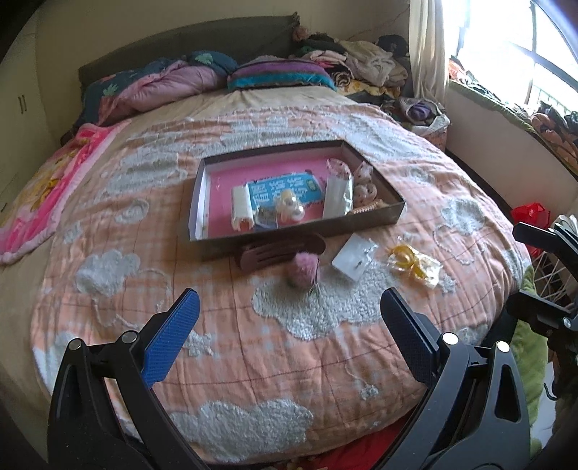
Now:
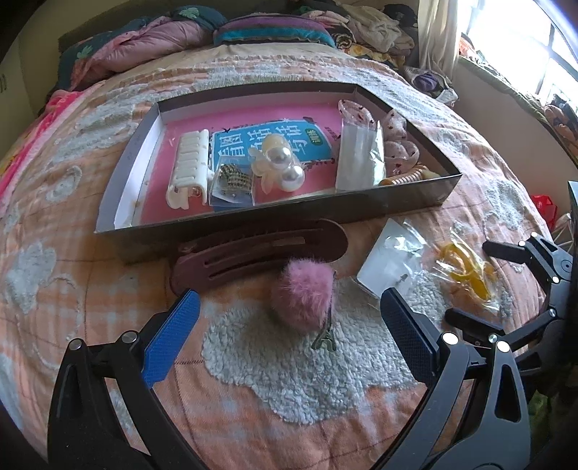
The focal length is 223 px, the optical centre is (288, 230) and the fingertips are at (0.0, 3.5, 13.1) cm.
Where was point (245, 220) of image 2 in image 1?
[273, 234]
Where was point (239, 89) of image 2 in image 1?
[260, 150]
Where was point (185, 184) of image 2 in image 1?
[242, 217]
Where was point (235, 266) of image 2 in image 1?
[270, 257]
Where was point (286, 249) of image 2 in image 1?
[294, 248]
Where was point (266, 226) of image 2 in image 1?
[284, 237]
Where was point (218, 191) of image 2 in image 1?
[258, 221]
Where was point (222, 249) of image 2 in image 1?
[263, 248]
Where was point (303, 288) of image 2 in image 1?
[302, 263]
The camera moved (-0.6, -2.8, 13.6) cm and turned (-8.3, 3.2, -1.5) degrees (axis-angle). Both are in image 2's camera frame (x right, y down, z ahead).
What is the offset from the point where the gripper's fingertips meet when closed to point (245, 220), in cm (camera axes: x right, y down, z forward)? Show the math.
Same point in image 1: (273, 234)
Lens distortion: small
With the camera's turn undone = (273, 234) rotated by (8.3, -3.2, 1.5) degrees = (261, 201)
Parallax in y = 201 - 220 = -19 px
Pixels from centre = 201 - 230 = -29 px
Depth = (focal length * move down - pixels from centre * move ahead) / parallax = (223 * (-2.8) - (-29) * 13.6) / (-19) = (-624.4 - (-394.4)) / (-19) = -230 / (-19) = 12.1 cm
Right of the camera = (x - centre x) * depth / focal length = (245 - 288) * 12.1 / 223 = -2.3 cm
Down from the camera = (y - centre y) * depth / focal length = (220 - 230) * 12.1 / 223 = -0.5 cm
Offset = (right, down, depth) - fingertips = (-2.3, -0.5, 12.1) - (0.0, 3.5, 13.1) = (-2.3, -4.0, -1.0) cm
Would the fingertips close on that exact spot? no
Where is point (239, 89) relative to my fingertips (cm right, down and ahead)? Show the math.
Same point in image 1: (260, 150)
Lens distortion: too large to triangulate
Estimated depth ≈ 25.5 cm
Right of the camera ≈ -6.7 cm
Down from the camera ≈ -19.2 cm
Offset = (right, down, depth) - fingertips = (-6.7, -19.2, 25.5) - (0.0, 3.5, 13.1) = (-6.7, -22.7, 12.4) cm
Would the fingertips close on that exact spot? no
